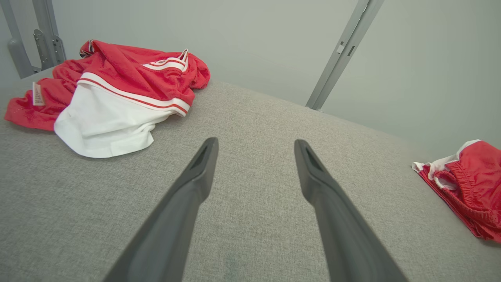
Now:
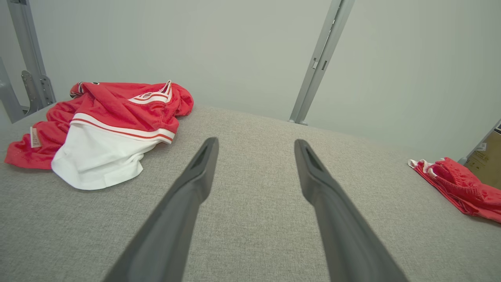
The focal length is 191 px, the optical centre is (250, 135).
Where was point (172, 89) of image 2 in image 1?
[188, 58]
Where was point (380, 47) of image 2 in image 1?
[415, 37]
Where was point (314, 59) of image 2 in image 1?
[341, 43]
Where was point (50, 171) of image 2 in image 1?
[52, 133]
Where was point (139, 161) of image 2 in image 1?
[150, 132]
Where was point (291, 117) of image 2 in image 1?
[308, 102]
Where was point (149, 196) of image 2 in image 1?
[158, 170]
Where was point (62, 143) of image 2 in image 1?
[67, 104]
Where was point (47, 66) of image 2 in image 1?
[60, 27]
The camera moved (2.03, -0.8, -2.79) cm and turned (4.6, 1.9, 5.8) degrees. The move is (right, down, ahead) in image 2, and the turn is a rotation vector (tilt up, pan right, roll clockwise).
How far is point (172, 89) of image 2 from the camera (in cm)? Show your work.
Match in image 1: (188, 58)
Lens distortion: small
Without the rotation = (188, 58) rotated by (-4.6, -1.9, -5.8) degrees = (176, 81)
Parallax in y = 81 - 89 = -8 px, too small to triangulate
Depth by eye ≈ 40.3 cm
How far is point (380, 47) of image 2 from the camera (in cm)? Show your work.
Match in image 1: (415, 37)
Lens distortion: too large to triangulate
Depth by eye ≈ 67.2 cm
